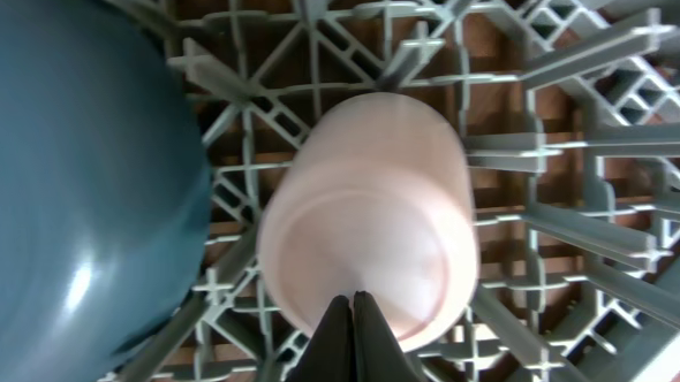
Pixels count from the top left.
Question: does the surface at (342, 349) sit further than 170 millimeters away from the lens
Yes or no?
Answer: no

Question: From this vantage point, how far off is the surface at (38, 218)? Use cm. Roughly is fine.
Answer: 12 centimeters

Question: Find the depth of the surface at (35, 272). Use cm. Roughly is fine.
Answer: 12 centimeters

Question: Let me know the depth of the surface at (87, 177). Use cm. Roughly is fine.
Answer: 12 centimeters

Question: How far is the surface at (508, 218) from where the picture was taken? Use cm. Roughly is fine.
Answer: 20 centimeters

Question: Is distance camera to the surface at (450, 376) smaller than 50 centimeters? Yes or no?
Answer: yes

